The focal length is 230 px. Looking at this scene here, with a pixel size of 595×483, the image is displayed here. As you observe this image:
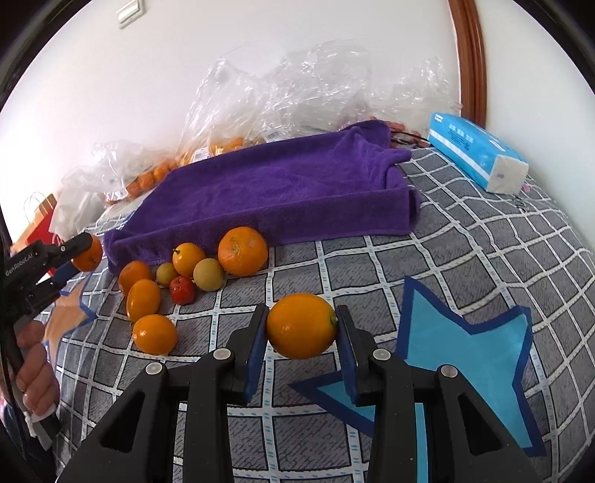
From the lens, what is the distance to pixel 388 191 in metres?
0.178

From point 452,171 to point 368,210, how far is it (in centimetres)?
16.3

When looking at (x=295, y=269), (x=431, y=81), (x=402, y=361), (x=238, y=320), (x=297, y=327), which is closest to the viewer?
(x=402, y=361)

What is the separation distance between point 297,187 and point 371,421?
248 millimetres

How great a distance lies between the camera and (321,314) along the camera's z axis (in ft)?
0.326

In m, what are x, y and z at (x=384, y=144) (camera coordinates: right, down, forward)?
(0.132, -0.173, 0.320)

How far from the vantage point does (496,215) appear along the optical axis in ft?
0.557

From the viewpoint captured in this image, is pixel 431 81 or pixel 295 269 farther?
pixel 431 81

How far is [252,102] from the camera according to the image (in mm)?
377

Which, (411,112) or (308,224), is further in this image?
(411,112)

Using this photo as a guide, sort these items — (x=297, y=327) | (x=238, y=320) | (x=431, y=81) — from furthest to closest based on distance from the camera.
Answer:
(x=431, y=81)
(x=238, y=320)
(x=297, y=327)

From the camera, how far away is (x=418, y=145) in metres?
0.326

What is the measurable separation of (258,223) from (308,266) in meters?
0.057

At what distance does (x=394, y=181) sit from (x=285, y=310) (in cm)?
16.6

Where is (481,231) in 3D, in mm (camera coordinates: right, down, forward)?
(165, -20, 163)

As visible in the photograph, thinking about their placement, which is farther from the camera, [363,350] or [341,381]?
[341,381]

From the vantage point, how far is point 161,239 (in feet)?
0.655

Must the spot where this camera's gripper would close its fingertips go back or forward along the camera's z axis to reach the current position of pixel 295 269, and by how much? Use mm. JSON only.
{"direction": "forward", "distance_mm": 52}

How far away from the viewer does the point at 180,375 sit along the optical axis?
64mm

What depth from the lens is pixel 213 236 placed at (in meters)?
0.197

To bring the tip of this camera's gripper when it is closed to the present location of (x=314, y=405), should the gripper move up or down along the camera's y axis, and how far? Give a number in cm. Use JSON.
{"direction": "down", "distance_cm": 4.3}

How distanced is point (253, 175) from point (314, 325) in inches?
11.14

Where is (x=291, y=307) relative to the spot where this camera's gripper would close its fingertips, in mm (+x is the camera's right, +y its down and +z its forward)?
(-6, -12, -28)

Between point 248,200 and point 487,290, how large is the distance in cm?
26.4

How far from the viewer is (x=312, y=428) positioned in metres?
0.091

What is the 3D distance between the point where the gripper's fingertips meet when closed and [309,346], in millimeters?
35

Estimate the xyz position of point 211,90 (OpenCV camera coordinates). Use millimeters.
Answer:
(-177, -323, 343)
